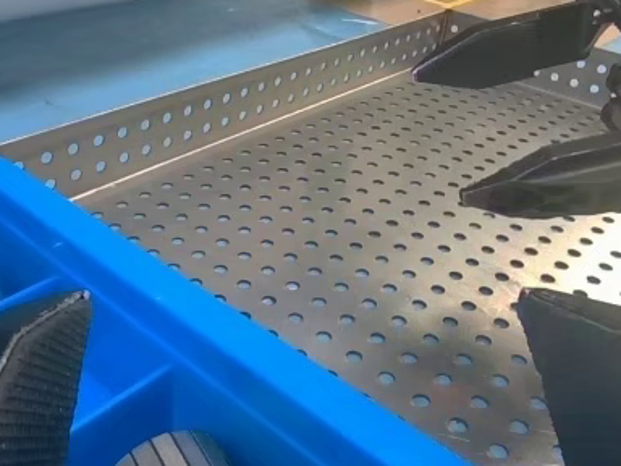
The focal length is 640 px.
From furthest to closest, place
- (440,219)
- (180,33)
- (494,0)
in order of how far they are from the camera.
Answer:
(494,0) > (180,33) > (440,219)

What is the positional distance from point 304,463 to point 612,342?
0.299 ft

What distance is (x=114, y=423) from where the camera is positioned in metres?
0.164

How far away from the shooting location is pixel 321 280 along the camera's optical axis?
0.909 feet

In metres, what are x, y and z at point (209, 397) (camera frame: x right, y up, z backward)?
(-0.028, -0.045, -0.170)

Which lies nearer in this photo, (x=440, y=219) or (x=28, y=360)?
(x=28, y=360)

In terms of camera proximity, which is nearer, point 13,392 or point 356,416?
point 13,392

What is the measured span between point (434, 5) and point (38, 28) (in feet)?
1.312

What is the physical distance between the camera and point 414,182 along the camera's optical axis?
36.2cm

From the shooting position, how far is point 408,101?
1.532 feet

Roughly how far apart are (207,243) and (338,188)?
0.285 feet

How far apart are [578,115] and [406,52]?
13.5 cm

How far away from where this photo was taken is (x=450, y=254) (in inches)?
11.93

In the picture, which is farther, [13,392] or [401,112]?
[401,112]

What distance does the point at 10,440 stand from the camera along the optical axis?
69 mm

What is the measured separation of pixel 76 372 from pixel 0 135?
12.33 inches

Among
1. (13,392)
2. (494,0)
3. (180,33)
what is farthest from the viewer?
(494,0)

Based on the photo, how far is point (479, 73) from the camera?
0.279 metres

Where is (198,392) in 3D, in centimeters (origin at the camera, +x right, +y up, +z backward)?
(-3.1, -4.4, -17.2)

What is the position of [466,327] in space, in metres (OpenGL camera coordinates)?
(0.061, -0.038, -0.260)

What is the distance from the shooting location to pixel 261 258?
11.30 inches

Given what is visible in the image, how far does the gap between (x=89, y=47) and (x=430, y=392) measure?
39.6cm

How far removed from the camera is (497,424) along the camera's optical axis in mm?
218
